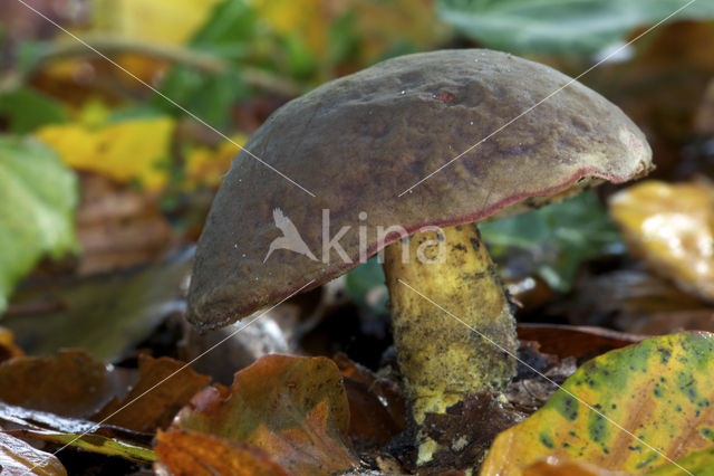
Input: How broad is the twig seen at (170, 56)? Reply in plain English.
Output: About 4 mm across.
Input: Please check if the mushroom seen at (398, 203)'s width goes beyond 100 mm.
Output: no
Input: How much jaw opening does the mushroom stem seen at (442, 335) require? Reply in plain English.
Output: Looks like 18 mm.
